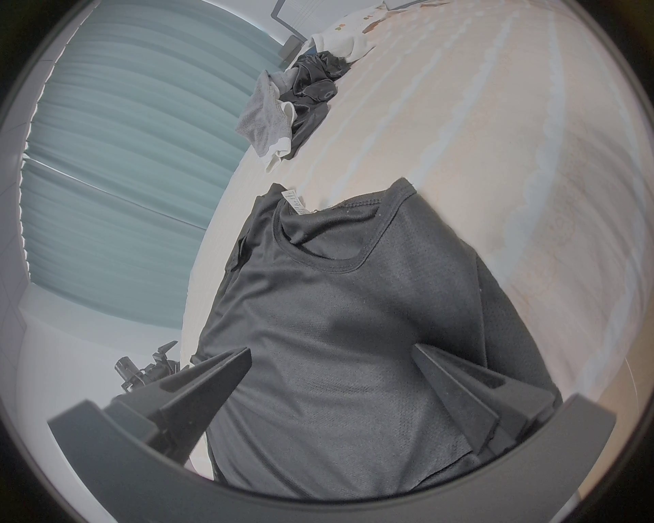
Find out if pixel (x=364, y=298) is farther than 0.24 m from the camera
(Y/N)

N

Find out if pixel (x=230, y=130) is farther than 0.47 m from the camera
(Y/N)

Y

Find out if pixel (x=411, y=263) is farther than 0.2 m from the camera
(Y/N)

N

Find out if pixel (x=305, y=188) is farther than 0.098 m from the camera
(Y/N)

Y

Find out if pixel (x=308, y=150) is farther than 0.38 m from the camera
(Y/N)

N

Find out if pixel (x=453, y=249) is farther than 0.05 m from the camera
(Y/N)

Y

